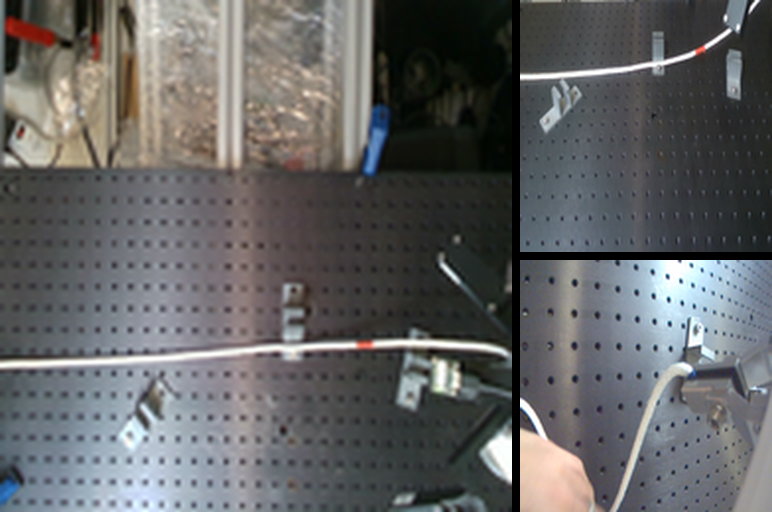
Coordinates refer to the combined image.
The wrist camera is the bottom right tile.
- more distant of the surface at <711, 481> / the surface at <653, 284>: surface at <711, 481>
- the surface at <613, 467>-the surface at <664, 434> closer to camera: surface at <613, 467>
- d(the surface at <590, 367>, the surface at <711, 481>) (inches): 9.3
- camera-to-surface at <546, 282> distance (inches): 6.9
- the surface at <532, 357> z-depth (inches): 6.7
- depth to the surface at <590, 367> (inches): 8.0
